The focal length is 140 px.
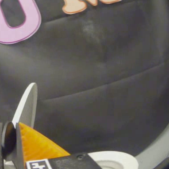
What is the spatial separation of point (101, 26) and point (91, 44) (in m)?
0.106

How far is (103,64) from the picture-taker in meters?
0.576

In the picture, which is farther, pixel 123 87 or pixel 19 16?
pixel 123 87

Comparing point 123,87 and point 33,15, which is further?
point 123,87

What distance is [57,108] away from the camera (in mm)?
551

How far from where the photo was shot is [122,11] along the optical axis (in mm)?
578

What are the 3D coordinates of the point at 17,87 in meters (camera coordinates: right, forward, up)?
(-0.256, 0.504, -0.016)

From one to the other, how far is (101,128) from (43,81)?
35.9 centimetres

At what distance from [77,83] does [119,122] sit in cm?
30.6

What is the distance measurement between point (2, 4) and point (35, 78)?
0.409 m

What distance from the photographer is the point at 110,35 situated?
1.869ft

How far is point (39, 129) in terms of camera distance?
1.804 ft

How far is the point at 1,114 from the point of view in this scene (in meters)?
0.507

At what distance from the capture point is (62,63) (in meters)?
0.529

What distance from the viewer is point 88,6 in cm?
52.9

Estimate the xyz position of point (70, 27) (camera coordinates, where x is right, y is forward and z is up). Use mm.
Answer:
(-41, 521, 252)

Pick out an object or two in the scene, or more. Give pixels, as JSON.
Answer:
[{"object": "toilet bowl", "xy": [116, 165]}, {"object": "white toilet lid", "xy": [29, 104]}]
